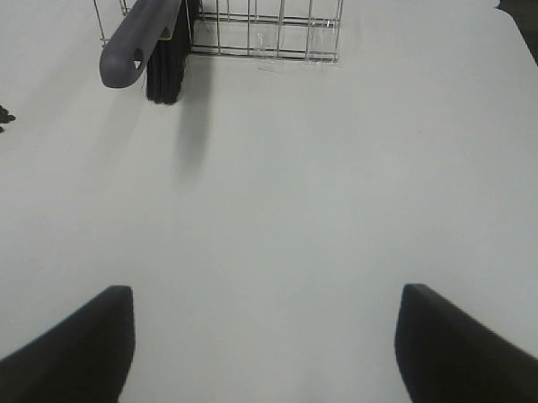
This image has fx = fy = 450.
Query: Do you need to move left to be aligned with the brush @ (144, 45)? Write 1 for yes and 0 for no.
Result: 1
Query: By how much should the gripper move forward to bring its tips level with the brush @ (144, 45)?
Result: 28.4 cm
